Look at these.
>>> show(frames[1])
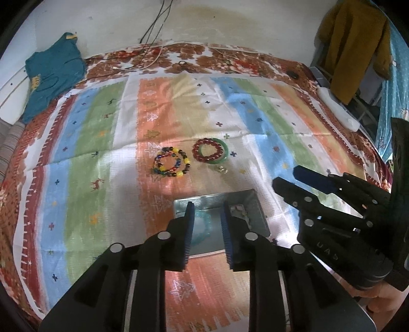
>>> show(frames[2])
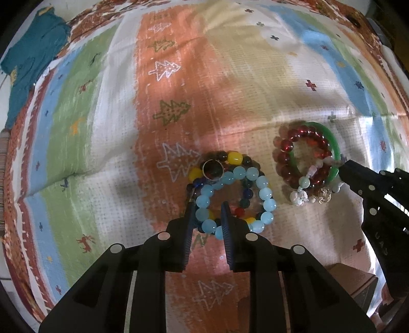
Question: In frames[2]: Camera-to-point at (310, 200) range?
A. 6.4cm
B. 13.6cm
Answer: B.

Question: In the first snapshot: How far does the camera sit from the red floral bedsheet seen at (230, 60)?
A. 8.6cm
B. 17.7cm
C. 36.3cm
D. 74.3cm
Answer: D.

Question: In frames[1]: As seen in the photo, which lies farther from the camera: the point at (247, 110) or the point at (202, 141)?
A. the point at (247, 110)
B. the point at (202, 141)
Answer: A.

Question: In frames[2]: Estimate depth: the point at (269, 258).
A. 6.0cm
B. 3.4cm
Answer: A.

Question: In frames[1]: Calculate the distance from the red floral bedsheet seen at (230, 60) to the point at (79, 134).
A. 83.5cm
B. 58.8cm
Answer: A.

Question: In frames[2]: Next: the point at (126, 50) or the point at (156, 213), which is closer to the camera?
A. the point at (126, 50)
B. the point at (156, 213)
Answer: B.

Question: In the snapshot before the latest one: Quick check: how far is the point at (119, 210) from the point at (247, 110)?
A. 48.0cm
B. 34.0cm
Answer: A.

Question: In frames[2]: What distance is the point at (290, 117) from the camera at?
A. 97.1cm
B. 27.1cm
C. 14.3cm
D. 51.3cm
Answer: C.

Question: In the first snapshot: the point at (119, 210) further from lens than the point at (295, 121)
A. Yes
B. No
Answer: B.

